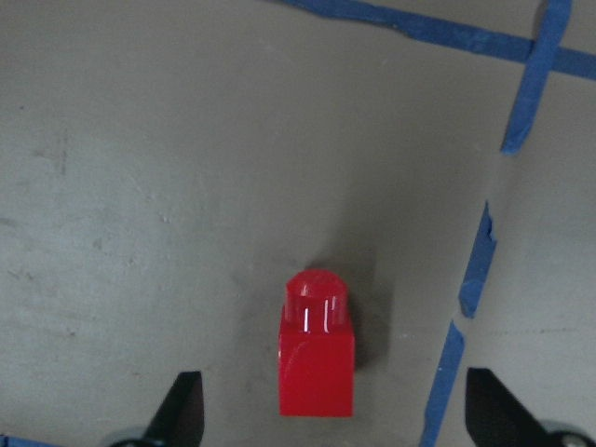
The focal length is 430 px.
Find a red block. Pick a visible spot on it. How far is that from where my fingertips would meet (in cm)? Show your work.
Where the fingertips would meet: pixel (332, 382), depth ≈ 16.0 cm
Red block: pixel (315, 330), depth ≈ 17.6 cm
Ahead = object depth - fingertip depth = 17.6 - 16.0 = 1.6 cm
Right of the fingertips ≈ -0.6 cm
Down from the fingertips ≈ -1.5 cm
Distance = √(ahead² + right² + down²) = √(1.6² + (-0.6)² + (-1.5)²) = 2.3 cm
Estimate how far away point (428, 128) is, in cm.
18.6
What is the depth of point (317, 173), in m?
0.19
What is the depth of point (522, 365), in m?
0.21
